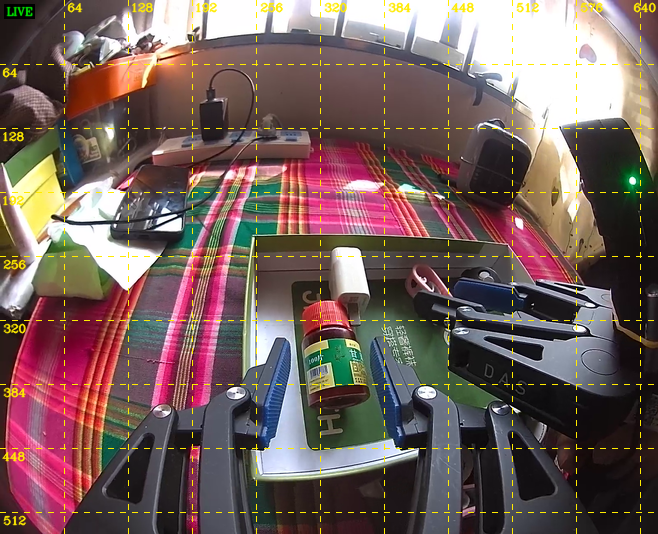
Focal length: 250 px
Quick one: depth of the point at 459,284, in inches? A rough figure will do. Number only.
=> 7
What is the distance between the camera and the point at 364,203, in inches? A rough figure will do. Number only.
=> 11
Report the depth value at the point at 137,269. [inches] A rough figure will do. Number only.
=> 6
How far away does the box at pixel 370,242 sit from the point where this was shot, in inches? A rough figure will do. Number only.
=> 7
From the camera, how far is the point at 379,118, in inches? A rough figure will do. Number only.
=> 17
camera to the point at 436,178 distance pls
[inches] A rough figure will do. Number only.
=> 15
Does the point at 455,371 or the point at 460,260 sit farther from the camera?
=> point at 460,260
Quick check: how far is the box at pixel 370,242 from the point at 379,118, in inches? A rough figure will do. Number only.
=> 16
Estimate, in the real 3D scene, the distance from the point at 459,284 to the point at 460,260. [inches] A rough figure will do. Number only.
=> 2
